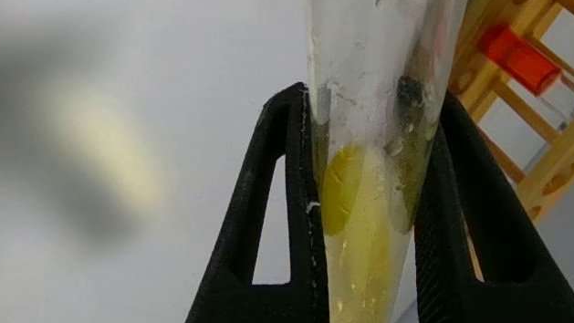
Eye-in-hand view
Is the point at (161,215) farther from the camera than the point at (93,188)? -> Yes
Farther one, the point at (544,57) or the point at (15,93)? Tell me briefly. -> The more distant is the point at (544,57).
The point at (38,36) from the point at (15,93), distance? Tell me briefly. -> About 0.02 m apart.
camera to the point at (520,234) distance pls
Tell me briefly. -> I'd say 0.10 m.
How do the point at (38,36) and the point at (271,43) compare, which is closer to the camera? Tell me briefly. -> The point at (38,36).
